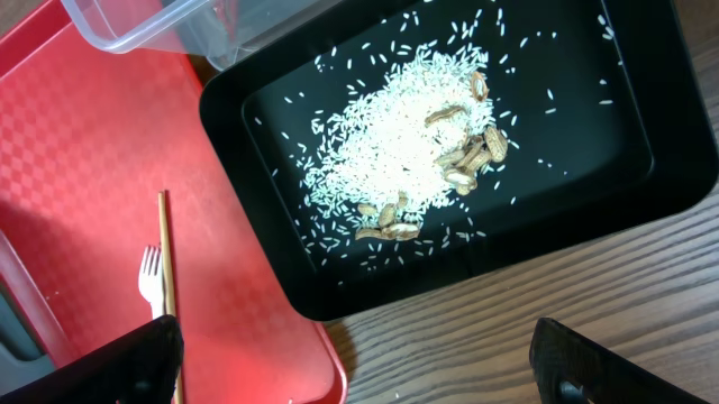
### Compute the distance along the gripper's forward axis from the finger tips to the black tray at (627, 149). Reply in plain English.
That'd be 15.4 centimetres.

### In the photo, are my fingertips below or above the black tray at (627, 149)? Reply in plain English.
In the photo, the fingertips are below the black tray at (627, 149).

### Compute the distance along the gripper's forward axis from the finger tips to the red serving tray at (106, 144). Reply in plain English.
That'd be 23.3 centimetres.

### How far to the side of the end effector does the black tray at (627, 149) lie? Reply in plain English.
About 17.3 centimetres to the right.

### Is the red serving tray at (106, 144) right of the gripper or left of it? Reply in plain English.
Left, no doubt.

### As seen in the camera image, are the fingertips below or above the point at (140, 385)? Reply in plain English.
In the camera image, the fingertips are above the point at (140, 385).

